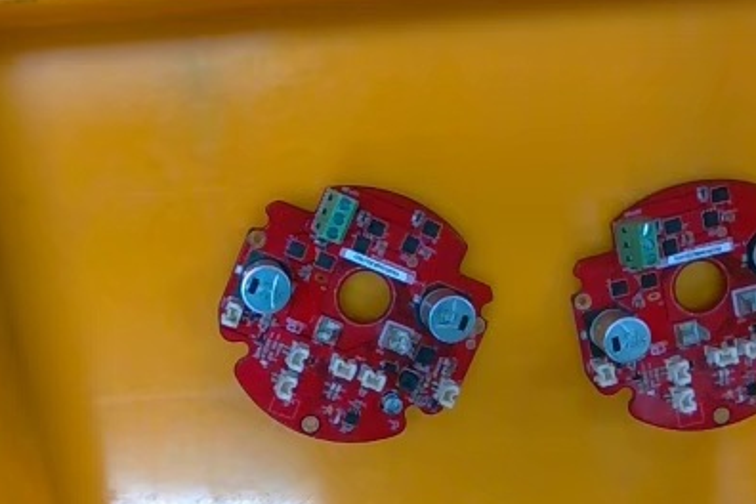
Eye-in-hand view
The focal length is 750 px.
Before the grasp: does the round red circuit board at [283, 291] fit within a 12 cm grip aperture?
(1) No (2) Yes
(2)
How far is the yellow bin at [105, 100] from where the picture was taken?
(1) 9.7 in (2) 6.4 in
(1)
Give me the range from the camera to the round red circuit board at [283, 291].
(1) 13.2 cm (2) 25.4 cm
(2)
